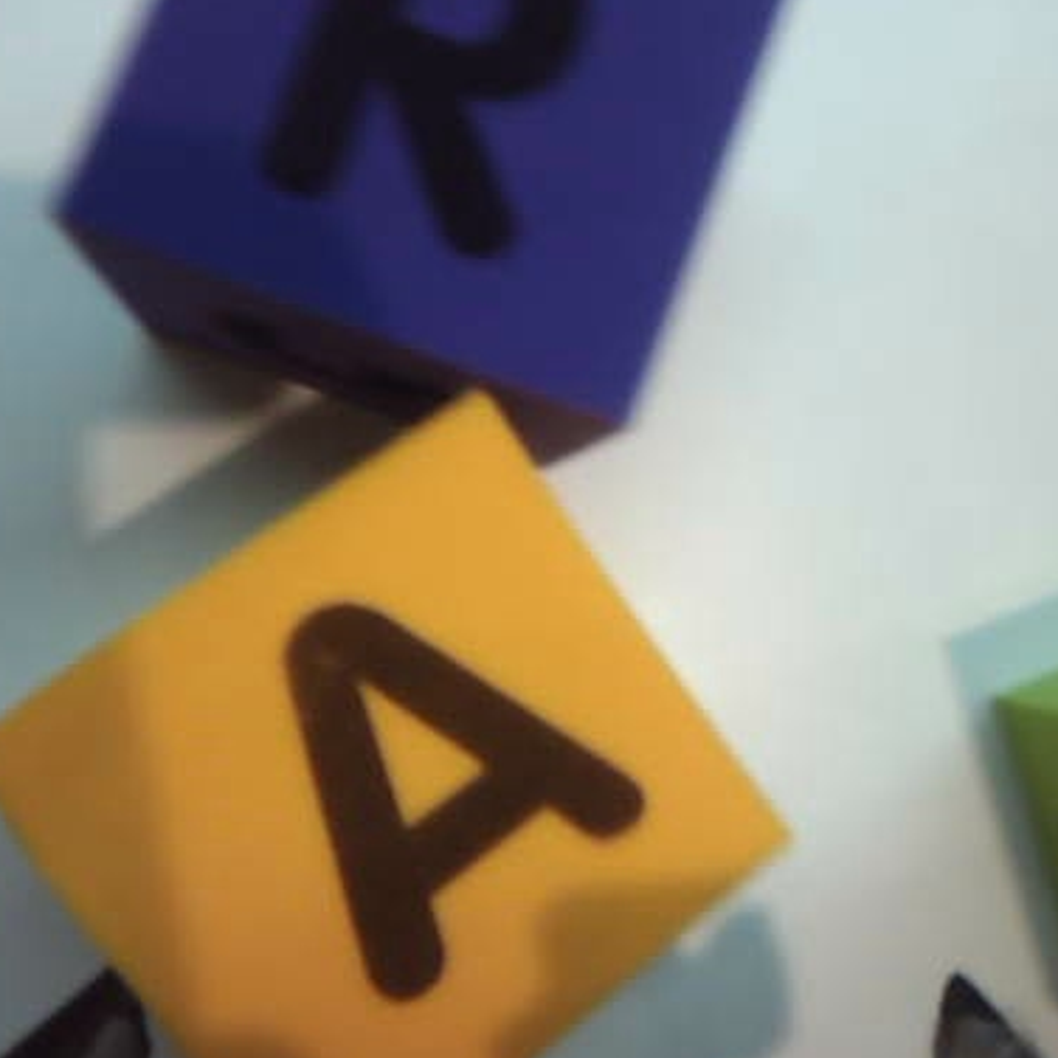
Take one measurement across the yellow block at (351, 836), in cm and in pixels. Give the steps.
Actual size ≈ 4.4 cm
Edges: (138, 988), (639, 633)
Size in the image = √((639 - 138)² + (988 - 633)²) = 614 px
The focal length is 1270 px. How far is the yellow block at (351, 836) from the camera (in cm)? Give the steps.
Depth = focal length × actual size / size in the image = 1270 × 4.4 / 614 = 9.1 cm
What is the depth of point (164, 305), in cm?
12.2
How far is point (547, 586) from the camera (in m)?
0.099
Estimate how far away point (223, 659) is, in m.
0.093
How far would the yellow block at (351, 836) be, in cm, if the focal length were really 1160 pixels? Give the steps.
Depth = focal length × actual size / size in the image = 1160 × 4.4 / 614 = 8.3 cm
